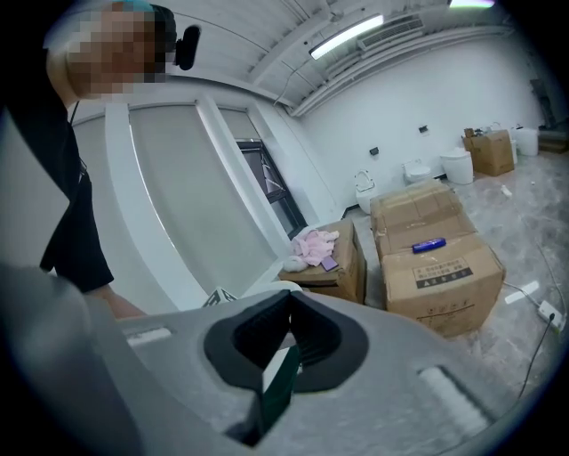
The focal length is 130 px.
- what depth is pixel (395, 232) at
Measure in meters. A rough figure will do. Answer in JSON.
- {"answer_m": 0.7}
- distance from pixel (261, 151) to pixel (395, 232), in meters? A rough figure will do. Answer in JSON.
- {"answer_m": 2.0}
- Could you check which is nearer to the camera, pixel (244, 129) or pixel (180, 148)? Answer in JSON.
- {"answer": "pixel (180, 148)"}
